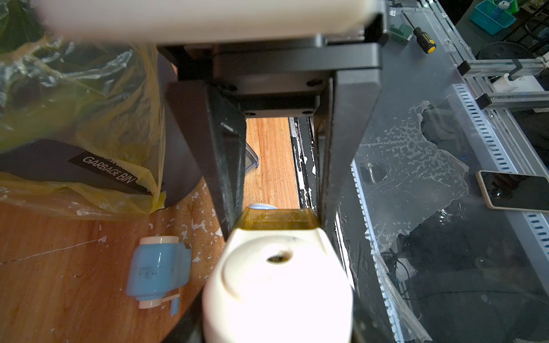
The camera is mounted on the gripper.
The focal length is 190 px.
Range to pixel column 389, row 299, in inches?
About 12.6 in.
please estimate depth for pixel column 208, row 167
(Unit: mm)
Somewhere near 84 mm.
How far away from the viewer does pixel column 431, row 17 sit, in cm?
Pixel column 431, row 17 sits about 63.3 cm away.
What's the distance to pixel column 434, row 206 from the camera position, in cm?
Its depth is about 38.7 cm.
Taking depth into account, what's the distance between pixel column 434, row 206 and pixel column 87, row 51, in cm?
Roughly 52.7 cm.
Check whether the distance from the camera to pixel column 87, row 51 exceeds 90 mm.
yes
